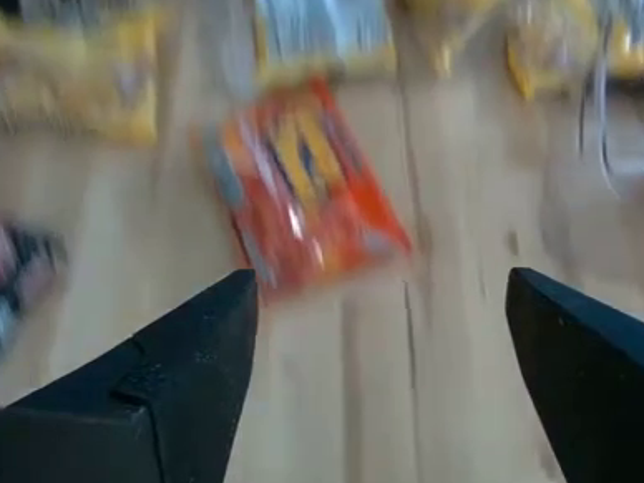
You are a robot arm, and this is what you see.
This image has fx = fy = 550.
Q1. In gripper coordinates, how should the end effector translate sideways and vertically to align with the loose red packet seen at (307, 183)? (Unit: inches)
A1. Left: 1.4 inches, down: 2.2 inches

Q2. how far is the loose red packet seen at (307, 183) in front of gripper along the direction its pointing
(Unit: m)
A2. Around 0.246 meters

